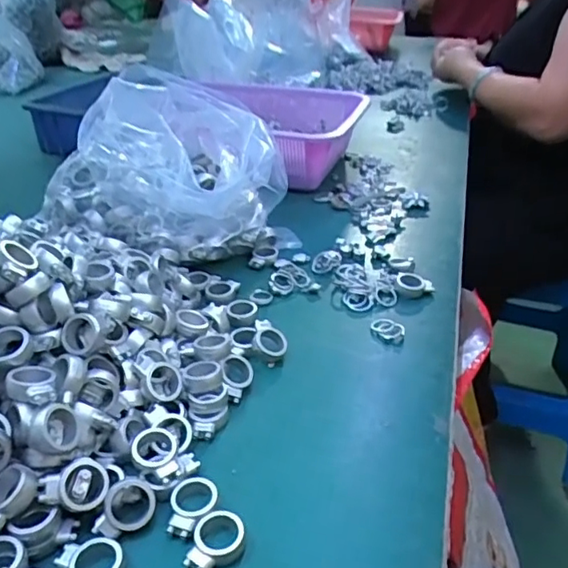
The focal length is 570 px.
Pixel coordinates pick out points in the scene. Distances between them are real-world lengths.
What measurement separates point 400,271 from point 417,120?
1.424 feet

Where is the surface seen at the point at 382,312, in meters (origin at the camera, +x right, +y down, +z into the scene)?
(0.082, 0.024, 0.479)

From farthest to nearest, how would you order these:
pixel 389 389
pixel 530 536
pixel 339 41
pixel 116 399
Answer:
pixel 339 41
pixel 530 536
pixel 389 389
pixel 116 399

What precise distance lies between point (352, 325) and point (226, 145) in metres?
0.20

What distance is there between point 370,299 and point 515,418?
798 mm

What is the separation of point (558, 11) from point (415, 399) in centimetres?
62.9

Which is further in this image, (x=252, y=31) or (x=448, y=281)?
(x=252, y=31)

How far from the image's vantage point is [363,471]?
344mm

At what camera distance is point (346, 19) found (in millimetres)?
1208

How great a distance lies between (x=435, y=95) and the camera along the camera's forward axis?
919 mm

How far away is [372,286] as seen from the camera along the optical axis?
0.50m

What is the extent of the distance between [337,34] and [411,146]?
561 millimetres

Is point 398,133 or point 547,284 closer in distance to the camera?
point 398,133

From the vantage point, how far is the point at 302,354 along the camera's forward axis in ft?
1.41

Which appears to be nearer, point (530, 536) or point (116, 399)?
point (116, 399)

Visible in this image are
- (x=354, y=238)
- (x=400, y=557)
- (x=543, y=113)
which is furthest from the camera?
(x=543, y=113)

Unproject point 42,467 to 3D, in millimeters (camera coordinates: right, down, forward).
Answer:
(-129, 99, 306)

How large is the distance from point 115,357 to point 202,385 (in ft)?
0.19

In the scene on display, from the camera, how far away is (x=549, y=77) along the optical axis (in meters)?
0.74

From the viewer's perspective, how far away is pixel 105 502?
0.30 meters

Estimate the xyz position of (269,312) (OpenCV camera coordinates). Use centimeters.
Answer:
(-1.2, 2.4, 48.0)

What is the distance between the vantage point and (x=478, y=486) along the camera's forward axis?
65.6 centimetres

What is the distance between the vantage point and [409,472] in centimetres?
34.0
